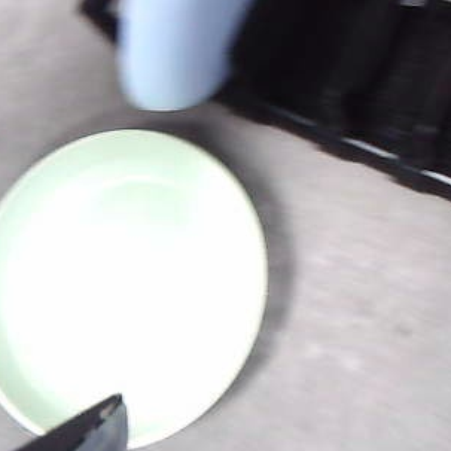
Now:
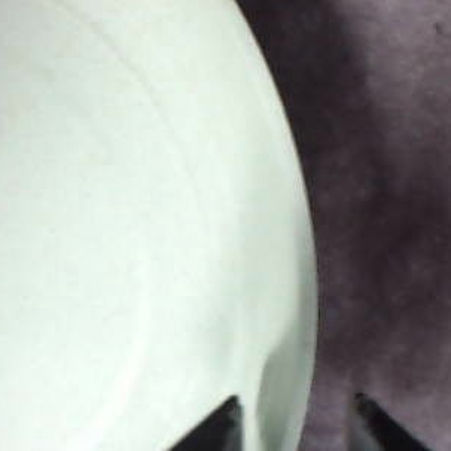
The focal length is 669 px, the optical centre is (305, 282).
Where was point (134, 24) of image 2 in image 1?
[213, 204]
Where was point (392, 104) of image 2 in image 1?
[294, 232]
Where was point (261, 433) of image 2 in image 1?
[241, 336]
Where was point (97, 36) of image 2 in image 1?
[200, 207]
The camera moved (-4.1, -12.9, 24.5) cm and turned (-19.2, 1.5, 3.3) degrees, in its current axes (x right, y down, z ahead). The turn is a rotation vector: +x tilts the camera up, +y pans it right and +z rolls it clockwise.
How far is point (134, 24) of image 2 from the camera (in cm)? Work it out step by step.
Match in image 1: (213, 204)
Lens distortion: small
With the camera's turn undone = (213, 204) rotated by (19.2, -1.5, -3.3) degrees = (173, -36)
Disparity in y = -36 - 24 = -60 px
Pixels from centre = -36 - 282 = -318 px
Depth = (focal length * move down - pixels from centre * move ahead) / disparity = (669 * (-12.9) - (-318) * 24.5) / (-60) = (-8630.1 - (-7791)) / (-60) = -839.1 / (-60) = 14.0 cm
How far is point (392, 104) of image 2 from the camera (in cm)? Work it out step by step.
Match in image 1: (294, 232)
Lens distortion: small
With the camera's turn undone = (294, 232) rotated by (19.2, -1.5, -3.3) degrees = (265, -7)
Disparity in x = 265 - 392 = -127 px
Pixels from centre = 265 - 305 = -40 px
Depth = (focal length * move right - pixels from centre * move ahead) / disparity = (669 * (-4.1) - (-40) * 24.5) / (-127) = (-2742.9 - (-980)) / (-127) = -1762.9 / (-127) = 13.9 cm
